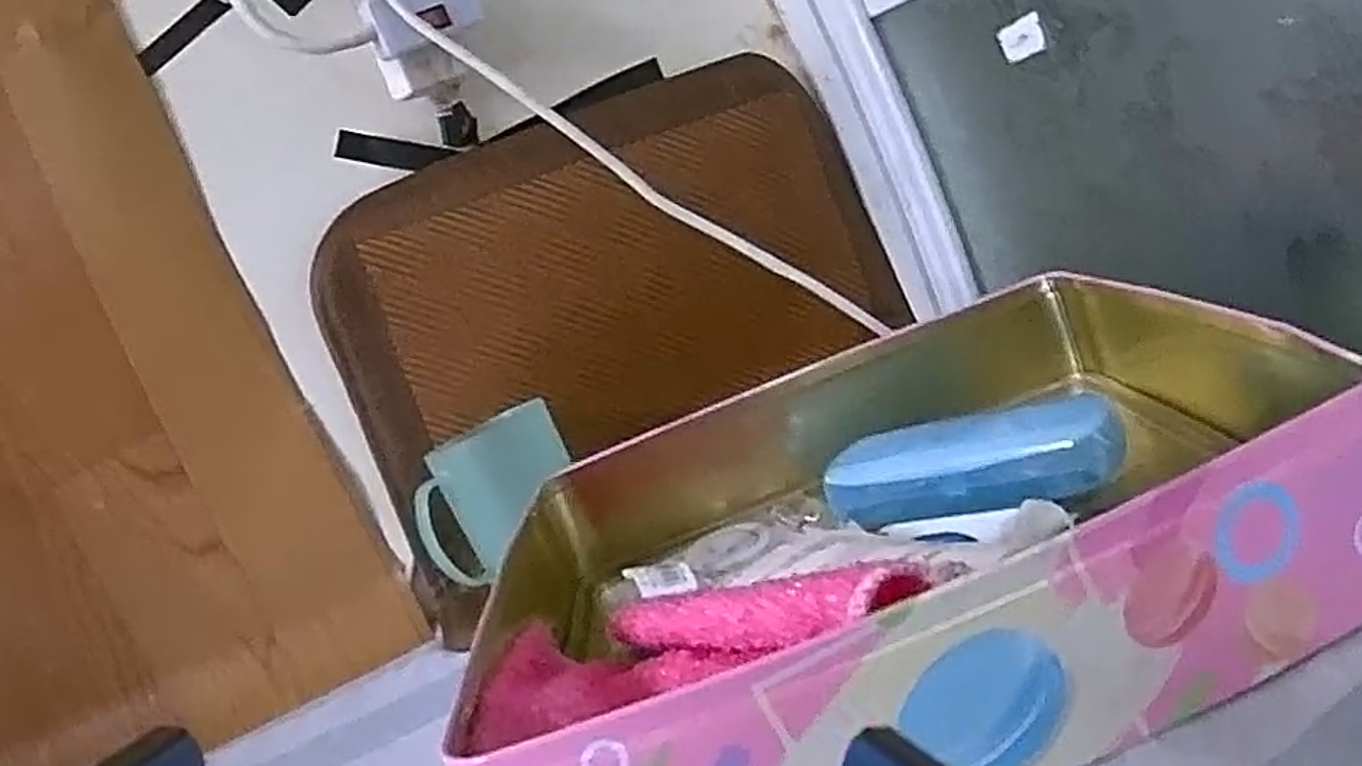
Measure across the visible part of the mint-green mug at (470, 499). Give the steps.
Physical size ≈ 11.7 cm
Edges: (431, 560), (537, 399)
Apparent size = √((537 - 431)² + (560 - 399)²) = 193 px
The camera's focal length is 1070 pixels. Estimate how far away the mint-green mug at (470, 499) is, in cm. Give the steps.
Depth = focal length × physical size / apparent size = 1070 × 11.7 / 193 = 64.9 cm
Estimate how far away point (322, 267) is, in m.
0.672
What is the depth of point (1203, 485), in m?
0.241
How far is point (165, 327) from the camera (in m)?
0.671
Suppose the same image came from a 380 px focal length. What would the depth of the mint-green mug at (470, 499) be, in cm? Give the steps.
Depth = focal length × physical size / apparent size = 380 × 11.7 / 193 = 23.0 cm
